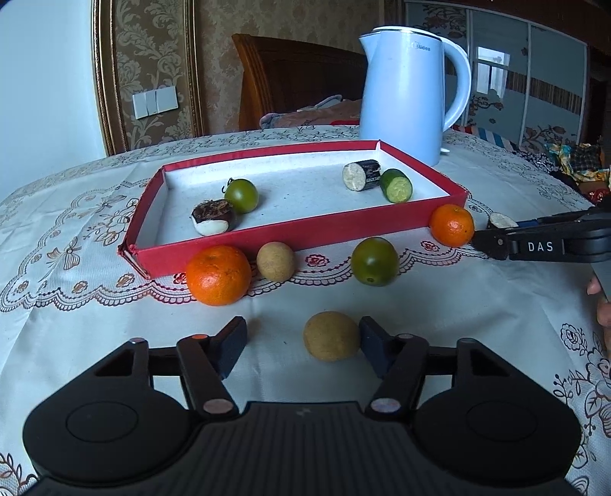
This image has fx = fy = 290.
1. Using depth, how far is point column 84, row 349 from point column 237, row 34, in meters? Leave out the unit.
1.325
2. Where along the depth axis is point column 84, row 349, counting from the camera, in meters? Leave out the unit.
0.146
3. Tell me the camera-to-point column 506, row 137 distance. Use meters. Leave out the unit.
2.593
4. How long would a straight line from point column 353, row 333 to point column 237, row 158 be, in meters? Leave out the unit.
0.290
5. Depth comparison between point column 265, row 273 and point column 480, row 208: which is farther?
point column 480, row 208
